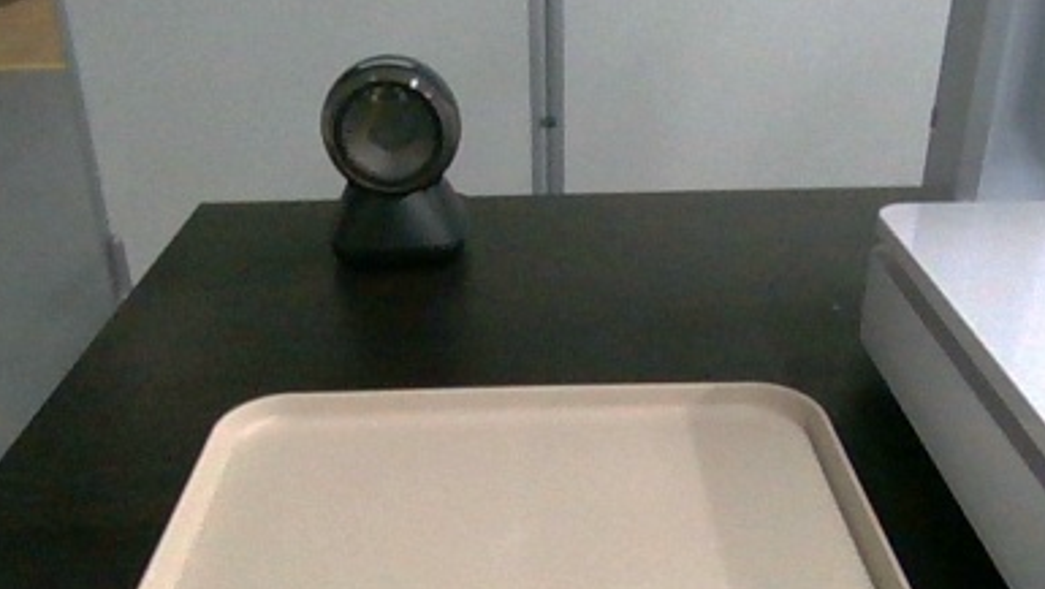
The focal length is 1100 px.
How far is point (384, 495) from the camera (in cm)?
51.4
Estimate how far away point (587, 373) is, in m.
0.612
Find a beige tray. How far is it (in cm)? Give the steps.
Position in the image: (378, 552)
Opposite edges: (153, 558), (883, 541)
Apparent span = sqrt((883 - 153)**2 + (558 - 541)**2) = 730 px
Actual span ~ 30.5 cm
Depth = focal length * actual span / apparent span = 1100 * 30.5 / 730 = 46.0 cm
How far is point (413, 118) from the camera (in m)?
0.720
